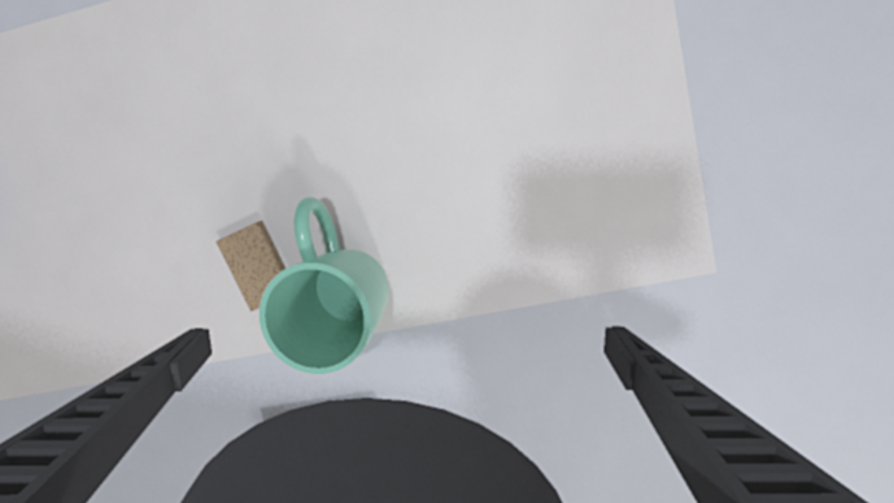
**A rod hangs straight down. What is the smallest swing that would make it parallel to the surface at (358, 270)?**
Roughly 3 deg

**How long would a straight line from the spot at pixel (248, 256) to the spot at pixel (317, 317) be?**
Roughly 3 inches

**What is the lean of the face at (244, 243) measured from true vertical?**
Roughly 90 deg

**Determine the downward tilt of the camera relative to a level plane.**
Roughly 79 deg

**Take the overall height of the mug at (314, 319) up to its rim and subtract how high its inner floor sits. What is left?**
Roughly 3 inches

